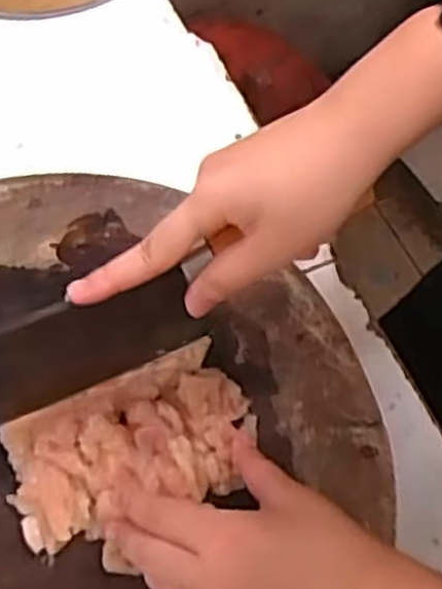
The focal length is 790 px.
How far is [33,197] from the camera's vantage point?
52.7 cm

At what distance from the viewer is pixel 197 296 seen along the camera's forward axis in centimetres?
37.5

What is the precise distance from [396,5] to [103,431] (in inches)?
46.27

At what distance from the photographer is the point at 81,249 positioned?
511mm

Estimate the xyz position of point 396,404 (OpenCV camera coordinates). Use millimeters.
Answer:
(113, 69, 519)

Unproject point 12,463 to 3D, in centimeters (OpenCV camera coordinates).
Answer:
(-11.4, 9.0, 45.5)

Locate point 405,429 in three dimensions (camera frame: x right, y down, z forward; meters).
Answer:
(0.117, 0.084, 0.514)

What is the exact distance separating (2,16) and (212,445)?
40.4cm

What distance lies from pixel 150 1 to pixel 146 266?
1.237 ft

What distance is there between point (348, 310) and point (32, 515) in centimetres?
23.3

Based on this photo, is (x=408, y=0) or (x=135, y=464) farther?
(x=408, y=0)

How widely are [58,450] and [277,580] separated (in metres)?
0.147

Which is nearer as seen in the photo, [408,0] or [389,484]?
[389,484]

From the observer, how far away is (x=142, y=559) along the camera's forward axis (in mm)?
395

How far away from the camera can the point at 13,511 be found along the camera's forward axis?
451 millimetres

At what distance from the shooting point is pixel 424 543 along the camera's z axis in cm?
48.7

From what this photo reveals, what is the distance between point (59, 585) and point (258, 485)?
117mm

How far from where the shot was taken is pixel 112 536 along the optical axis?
0.432 m

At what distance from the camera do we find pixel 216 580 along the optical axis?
37.6 cm

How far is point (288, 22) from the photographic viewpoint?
1.319 metres
